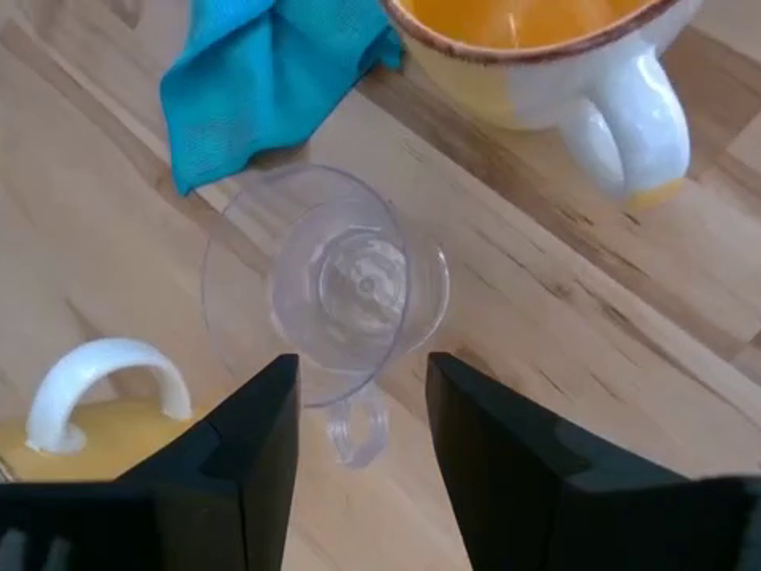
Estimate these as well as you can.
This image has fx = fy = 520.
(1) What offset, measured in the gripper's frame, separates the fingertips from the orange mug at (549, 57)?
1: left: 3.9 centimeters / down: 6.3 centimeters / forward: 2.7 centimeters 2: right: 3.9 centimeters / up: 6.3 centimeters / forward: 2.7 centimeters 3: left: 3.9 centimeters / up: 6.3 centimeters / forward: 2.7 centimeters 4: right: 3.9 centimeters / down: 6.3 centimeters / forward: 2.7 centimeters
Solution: 2
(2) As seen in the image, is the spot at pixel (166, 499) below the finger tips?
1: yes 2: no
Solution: 1
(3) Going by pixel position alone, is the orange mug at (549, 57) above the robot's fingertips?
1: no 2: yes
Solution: 2
